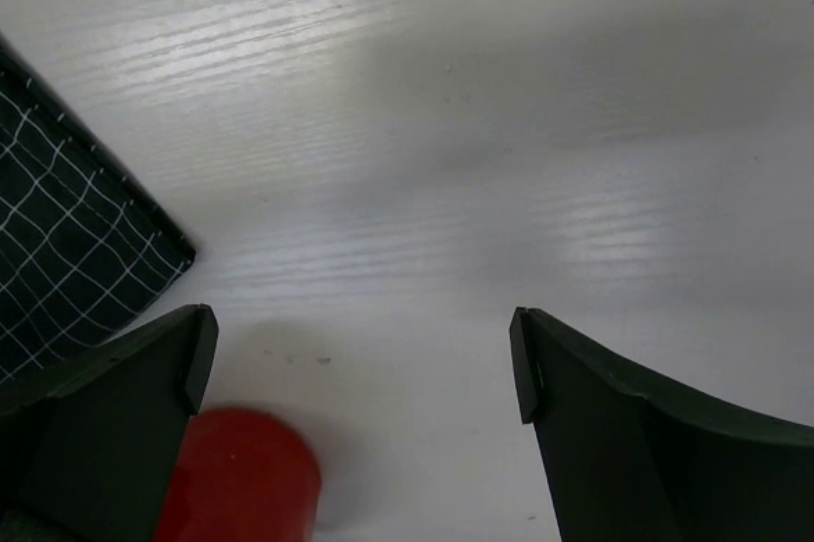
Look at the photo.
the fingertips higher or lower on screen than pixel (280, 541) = higher
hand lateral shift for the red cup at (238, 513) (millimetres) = left by 50
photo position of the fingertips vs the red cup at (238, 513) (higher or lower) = higher
